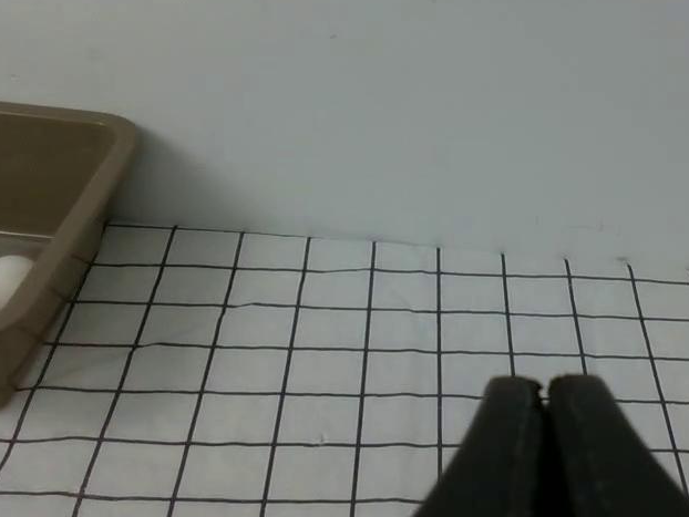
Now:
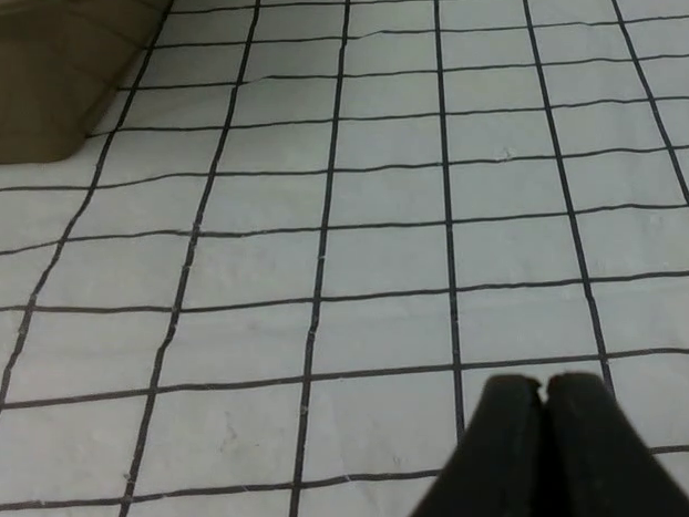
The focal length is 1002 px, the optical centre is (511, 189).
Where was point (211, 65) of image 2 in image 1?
[116, 325]
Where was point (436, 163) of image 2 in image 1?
[267, 443]
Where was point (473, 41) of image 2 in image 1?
[322, 320]
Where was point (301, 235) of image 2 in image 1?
[156, 504]
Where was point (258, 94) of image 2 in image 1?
[148, 359]
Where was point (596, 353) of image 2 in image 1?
out of view
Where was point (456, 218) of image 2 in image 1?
[270, 498]
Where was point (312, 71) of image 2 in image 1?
[193, 339]
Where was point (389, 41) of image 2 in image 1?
[258, 313]
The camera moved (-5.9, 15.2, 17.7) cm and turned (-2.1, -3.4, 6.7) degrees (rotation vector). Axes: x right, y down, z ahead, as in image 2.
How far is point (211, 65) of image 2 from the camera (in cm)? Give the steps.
In image 1: (116, 325)
Lens distortion: small
Without the rotation = (116, 325) rotated by (2.1, 3.4, -6.7) degrees = (201, 326)
Parallax in y = 326 - 65 = 261 px
Pixels from centre = 326 - 189 = 137 px
Depth = (focal length * move down - pixels from centre * move ahead) / parallax = (1002 * 15.2 - 137 * 17.7) / 261 = (15230.4 - 2424.9) / 261 = 12805.5 / 261 = 49.1 cm
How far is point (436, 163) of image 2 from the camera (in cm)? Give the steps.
In image 1: (267, 443)
Lens distortion: small
Without the rotation = (267, 443) rotated by (2.1, 3.4, -6.7) degrees = (359, 424)
Parallax in y = 424 - 163 = 261 px
Pixels from centre = 424 - 189 = 235 px
Depth = (focal length * move down - pixels from centre * move ahead) / parallax = (1002 * 15.2 - 235 * 17.7) / 261 = (15230.4 - 4159.5) / 261 = 11070.9 / 261 = 42.4 cm
